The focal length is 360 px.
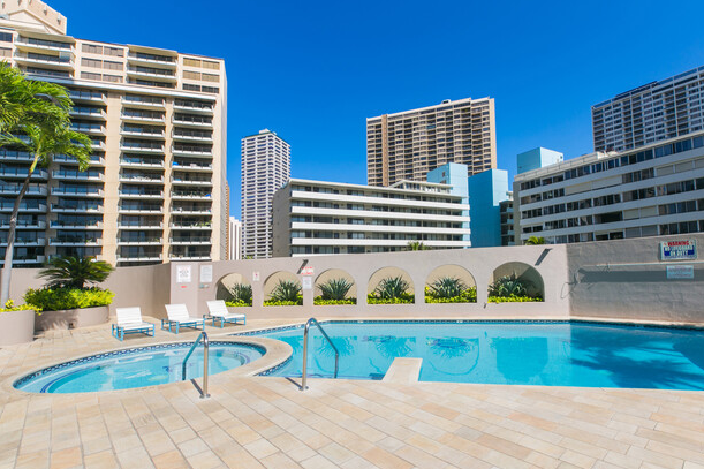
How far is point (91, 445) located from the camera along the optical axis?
13.9 feet

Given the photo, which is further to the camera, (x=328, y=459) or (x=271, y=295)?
(x=271, y=295)

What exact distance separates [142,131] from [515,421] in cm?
4926

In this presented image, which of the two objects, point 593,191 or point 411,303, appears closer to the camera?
point 411,303

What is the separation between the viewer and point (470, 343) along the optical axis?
1237 cm

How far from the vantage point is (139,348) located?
35.6ft

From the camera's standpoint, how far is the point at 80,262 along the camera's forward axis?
16.3m

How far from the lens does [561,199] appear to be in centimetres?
5136

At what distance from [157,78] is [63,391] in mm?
48401

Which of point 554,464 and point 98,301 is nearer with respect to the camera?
point 554,464

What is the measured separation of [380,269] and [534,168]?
55400 millimetres

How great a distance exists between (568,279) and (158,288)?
19053mm

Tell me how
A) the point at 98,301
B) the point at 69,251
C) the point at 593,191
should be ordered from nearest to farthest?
the point at 98,301, the point at 69,251, the point at 593,191

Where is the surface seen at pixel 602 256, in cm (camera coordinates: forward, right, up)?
(1489, 1051, -93)

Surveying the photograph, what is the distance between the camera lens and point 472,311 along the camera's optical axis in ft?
53.8

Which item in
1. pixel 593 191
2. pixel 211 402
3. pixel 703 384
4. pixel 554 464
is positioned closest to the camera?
pixel 554 464

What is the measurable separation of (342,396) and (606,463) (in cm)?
343

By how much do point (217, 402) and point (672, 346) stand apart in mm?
13061

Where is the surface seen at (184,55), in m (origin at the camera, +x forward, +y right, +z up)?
(47.73, -22.10, 23.62)

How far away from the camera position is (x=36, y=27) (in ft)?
149

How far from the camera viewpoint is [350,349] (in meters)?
12.0

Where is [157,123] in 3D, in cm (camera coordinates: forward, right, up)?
(4347, -2350, 1333)

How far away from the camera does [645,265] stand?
45.7ft
